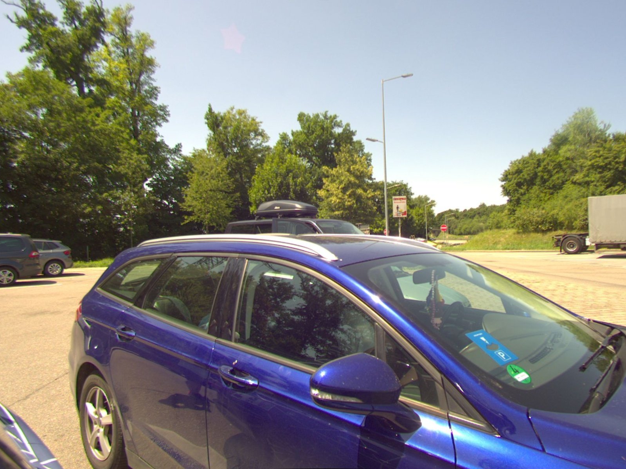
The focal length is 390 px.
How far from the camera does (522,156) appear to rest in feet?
160

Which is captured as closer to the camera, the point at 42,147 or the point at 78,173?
the point at 78,173

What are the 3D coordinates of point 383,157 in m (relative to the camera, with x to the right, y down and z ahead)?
(4.95, -5.24, 27.07)

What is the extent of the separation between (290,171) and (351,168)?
1325 cm

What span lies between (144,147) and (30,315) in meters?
31.3

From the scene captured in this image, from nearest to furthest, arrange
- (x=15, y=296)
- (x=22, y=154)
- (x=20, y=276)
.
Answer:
(x=15, y=296), (x=20, y=276), (x=22, y=154)

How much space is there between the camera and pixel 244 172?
4638 centimetres

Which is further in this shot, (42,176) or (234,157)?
(234,157)

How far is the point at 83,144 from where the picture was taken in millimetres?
31076

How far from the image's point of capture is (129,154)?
99.6ft

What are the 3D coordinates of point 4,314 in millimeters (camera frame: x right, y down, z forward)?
(-6194, 1574, 8086)

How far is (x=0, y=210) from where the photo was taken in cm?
2637

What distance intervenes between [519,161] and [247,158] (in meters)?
35.1

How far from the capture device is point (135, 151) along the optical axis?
3221 cm

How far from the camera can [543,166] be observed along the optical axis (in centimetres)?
4402

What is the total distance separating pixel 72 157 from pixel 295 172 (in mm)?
17606

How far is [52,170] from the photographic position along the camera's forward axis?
2693 centimetres

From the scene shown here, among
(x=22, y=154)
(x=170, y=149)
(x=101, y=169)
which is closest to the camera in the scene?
(x=22, y=154)

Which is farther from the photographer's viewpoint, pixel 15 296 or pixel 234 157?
pixel 234 157

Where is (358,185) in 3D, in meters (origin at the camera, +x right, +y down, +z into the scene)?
(2.92, -3.01, 24.53)

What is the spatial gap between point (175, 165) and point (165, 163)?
7.79 ft

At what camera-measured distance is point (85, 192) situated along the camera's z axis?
1040 inches

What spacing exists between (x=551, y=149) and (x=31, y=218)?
6134cm
